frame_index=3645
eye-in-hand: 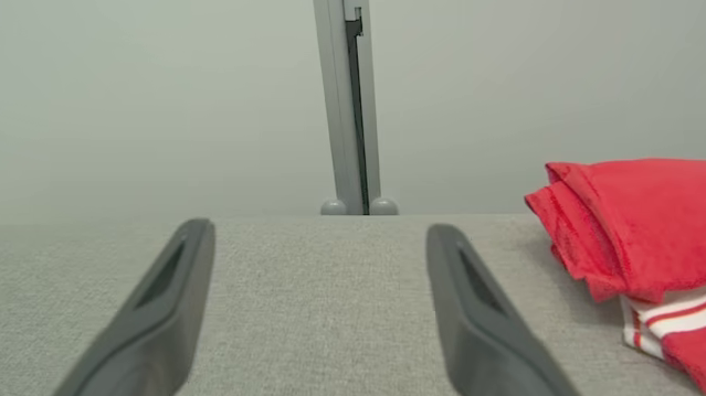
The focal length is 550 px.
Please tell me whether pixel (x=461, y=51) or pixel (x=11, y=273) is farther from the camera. pixel (x=461, y=51)
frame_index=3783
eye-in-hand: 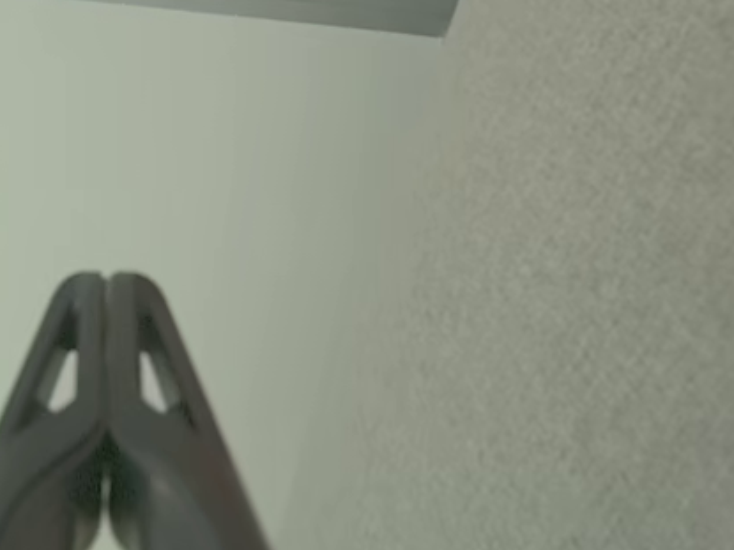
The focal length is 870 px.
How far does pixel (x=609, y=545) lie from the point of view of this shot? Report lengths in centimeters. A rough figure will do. approx. 25 cm
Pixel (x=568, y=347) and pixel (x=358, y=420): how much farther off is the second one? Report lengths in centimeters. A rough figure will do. approx. 17 cm
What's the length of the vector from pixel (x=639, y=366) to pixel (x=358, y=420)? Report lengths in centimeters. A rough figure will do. approx. 22 cm
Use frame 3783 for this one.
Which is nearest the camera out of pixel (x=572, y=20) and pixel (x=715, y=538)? pixel (x=715, y=538)
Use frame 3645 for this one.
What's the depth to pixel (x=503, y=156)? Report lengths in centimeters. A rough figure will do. approx. 73 cm
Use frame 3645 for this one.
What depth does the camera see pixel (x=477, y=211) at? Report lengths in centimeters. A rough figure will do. approx. 77 cm
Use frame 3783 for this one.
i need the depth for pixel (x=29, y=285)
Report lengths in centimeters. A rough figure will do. approx. 79 cm
